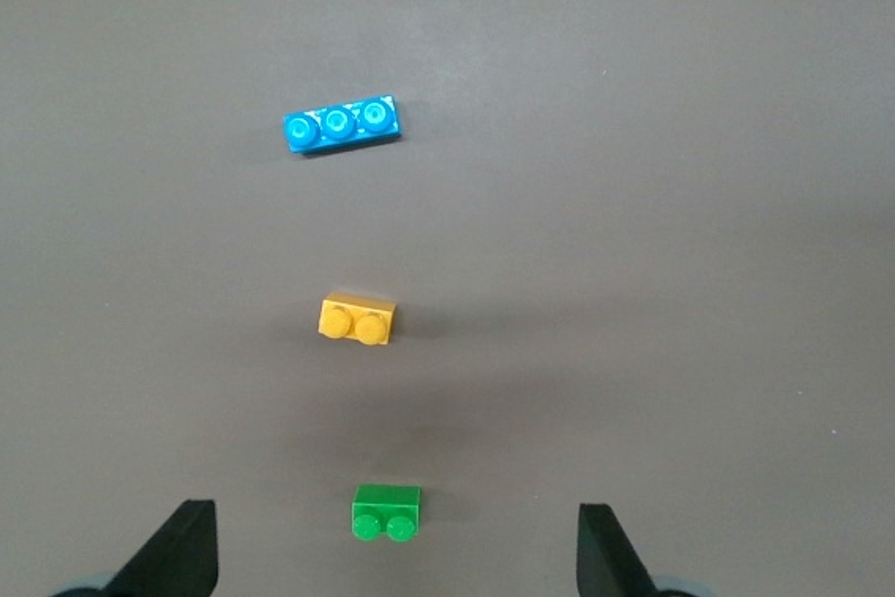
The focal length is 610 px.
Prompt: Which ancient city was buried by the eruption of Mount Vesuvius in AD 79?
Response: Pompeii

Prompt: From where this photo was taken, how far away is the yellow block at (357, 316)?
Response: around 21.5 inches

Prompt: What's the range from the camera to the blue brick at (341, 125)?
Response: around 20.0 inches

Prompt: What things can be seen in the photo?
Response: Three toy bricks, a grey surface and two black gripper fingers

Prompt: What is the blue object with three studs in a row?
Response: A toy building brick

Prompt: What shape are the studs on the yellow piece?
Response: Round

